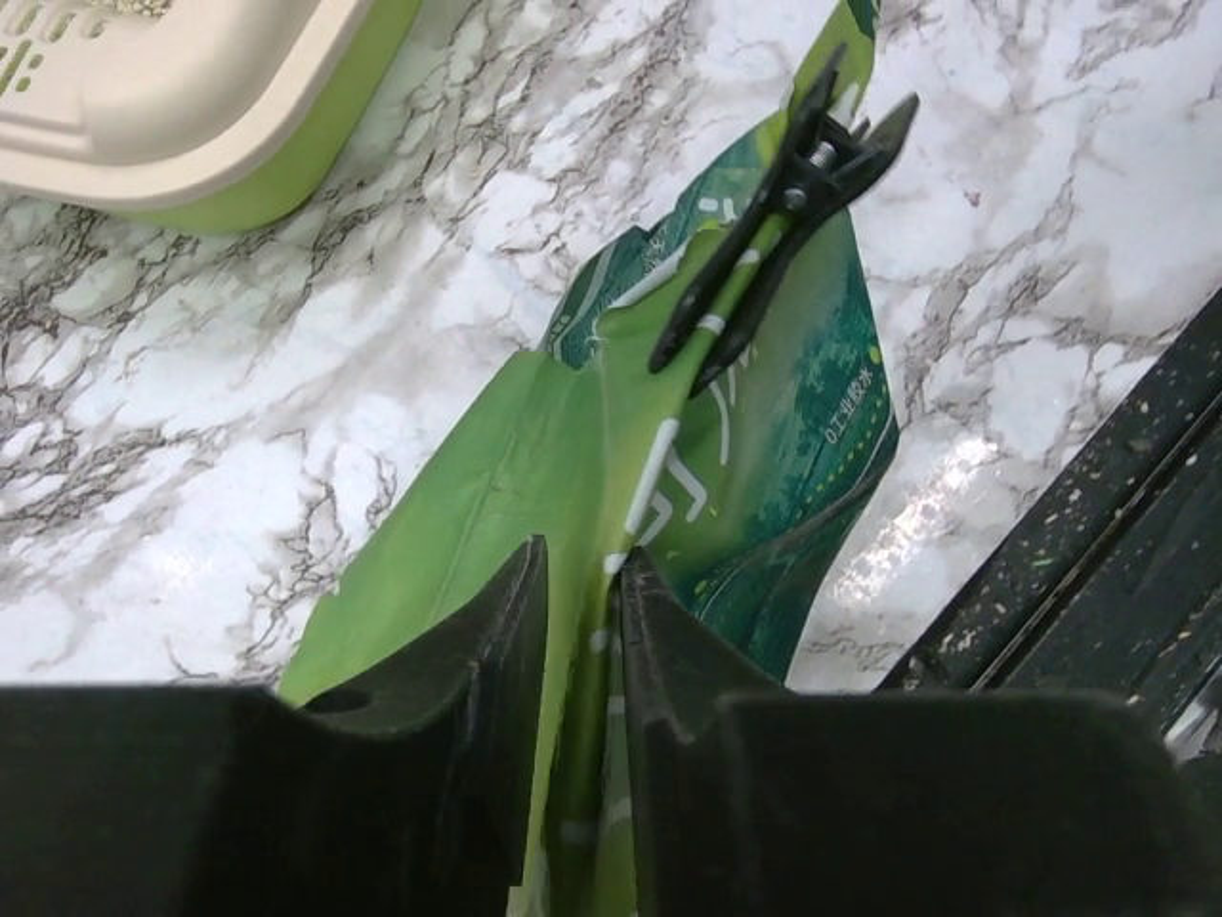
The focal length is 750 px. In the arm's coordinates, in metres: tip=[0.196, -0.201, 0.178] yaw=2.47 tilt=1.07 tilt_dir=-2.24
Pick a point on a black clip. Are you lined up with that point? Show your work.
Black clip: pixel (829, 163)
Going straight down, the gripper lands at: (603, 589)
Gap right in the image ≈ 0.050 m
Gap up in the image ≈ 0.080 m
Image right, in the arm's axes = (cos(yaw), sin(yaw)) = (cos(2.47), sin(2.47)) = (-0.783, 0.622)
Image up, in the arm's axes = (-sin(yaw), cos(yaw)) = (-0.622, -0.783)
Move = gap right × image right + gap up × image up = 0.050 × (-0.783, 0.622) + 0.080 × (-0.622, -0.783) = (-0.089, -0.032) m
Goal = tip + move = (0.196, -0.201) + (-0.089, -0.032) = (0.107, -0.233) m
Length of the move = √((-0.089)² + (-0.032)²) = 0.095 m
Lined up (within 0.02 m)? 0.095 ≥ 0.02, so no
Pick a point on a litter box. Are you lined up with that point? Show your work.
Litter box: pixel (193, 115)
Going straight down, the gripper lands at: (603, 589)
Gap right in the image ≈ -0.136 m
Gap up in the image ≈ 0.153 m
Image right, in the arm's axes = (cos(yaw), sin(yaw)) = (cos(2.47), sin(2.47)) = (-0.783, 0.622)
Image up, in the arm's axes = (-sin(yaw), cos(yaw)) = (-0.622, -0.783)
Move = gap right × image right + gap up × image up = -0.136 × (-0.783, 0.622) + 0.153 × (-0.622, -0.783) = (0.011, -0.204) m
Goal = tip + move = (0.196, -0.201) + (0.011, -0.204) = (0.207, -0.405) m
Length of the move = √(0.011² + (-0.204)²) = 0.204 m
Lined up (within 0.02 m)? 0.204 ≥ 0.02, so no
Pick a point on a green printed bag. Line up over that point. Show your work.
Green printed bag: pixel (745, 482)
Going straight down, the gripper lands at: (603, 589)
Gap right in the image ≈ 0.038 m
Gap up in the image ≈ 0.021 m
Image right, in the arm's axes = (cos(yaw), sin(yaw)) = (cos(2.47), sin(2.47)) = (-0.783, 0.622)
Image up, in the arm's axes = (-sin(yaw), cos(yaw)) = (-0.622, -0.783)
Move = gap right × image right + gap up × image up = 0.038 × (-0.783, 0.622) + 0.021 × (-0.622, -0.783) = (-0.043, 0.007) m
Goal = tip + move = (0.196, -0.201) + (-0.043, 0.007) = (0.153, -0.194) m
Length of the move = √((-0.043)² + 0.007²) = 0.044 m
Already lined up (within 0.02 m)? 0.044 ≥ 0.02, so no
